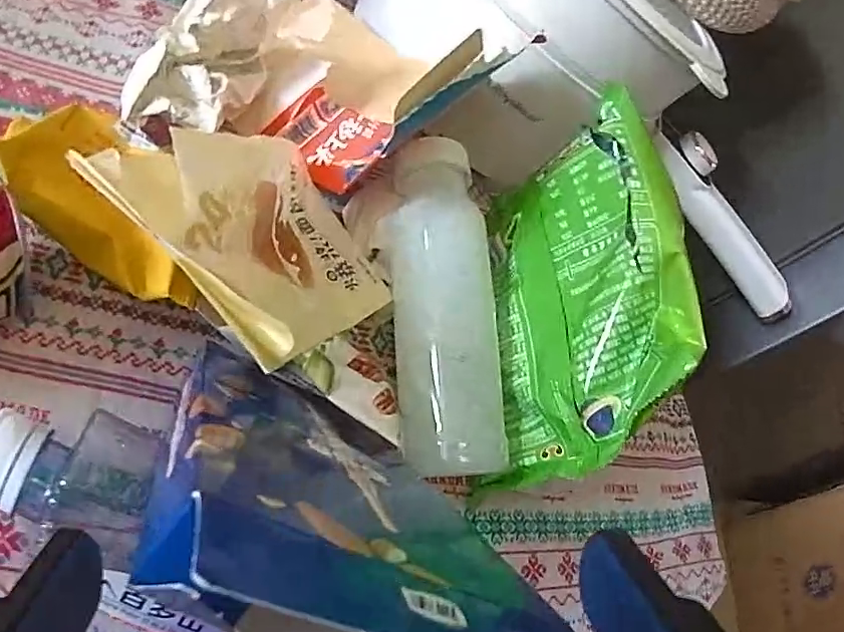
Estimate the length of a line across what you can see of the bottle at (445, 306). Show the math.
Physical size ~ 4.7 cm
Edges: (394, 312), (494, 301)
Size in the image = sqrt((494 - 394)**2 + (312 - 301)**2) = 101 px
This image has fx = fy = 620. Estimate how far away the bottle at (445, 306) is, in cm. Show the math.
Depth = focal length * physical size / size in the image = 620 * 4.7 / 101 = 28.9 cm
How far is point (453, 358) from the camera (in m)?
0.268
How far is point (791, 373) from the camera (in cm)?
53.3
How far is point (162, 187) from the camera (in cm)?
18.7
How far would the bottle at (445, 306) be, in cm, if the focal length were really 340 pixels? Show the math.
Depth = focal length * physical size / size in the image = 340 * 4.7 / 101 = 15.8 cm
